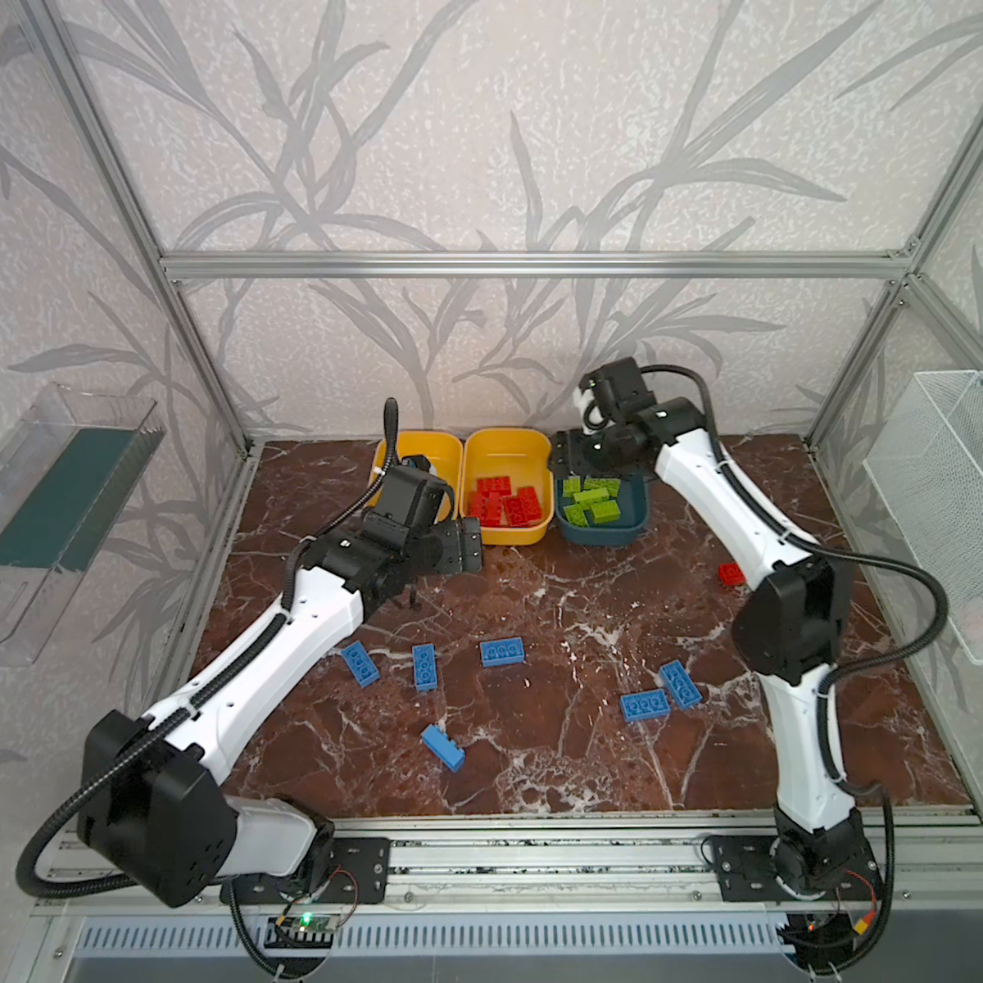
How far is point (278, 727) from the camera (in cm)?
87.0
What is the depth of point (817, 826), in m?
0.639
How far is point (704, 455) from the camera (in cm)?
63.9
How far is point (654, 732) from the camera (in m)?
0.864
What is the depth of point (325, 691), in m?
0.901
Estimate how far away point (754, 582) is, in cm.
57.7
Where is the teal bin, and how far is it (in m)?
(619, 533), 1.080 m
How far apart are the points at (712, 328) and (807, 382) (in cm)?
25.3
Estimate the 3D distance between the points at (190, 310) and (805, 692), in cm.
105.8
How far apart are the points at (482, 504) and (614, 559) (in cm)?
25.7
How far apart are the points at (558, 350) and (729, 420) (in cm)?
41.1
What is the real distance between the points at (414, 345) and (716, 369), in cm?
57.2
